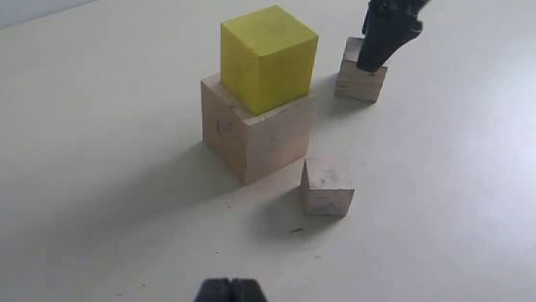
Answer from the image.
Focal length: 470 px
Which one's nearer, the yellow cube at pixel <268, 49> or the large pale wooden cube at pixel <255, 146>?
the yellow cube
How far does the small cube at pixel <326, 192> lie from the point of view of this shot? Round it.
approx. 42 cm
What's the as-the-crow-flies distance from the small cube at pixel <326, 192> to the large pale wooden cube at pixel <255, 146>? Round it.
approx. 8 cm
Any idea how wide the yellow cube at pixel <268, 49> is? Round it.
approx. 9 cm
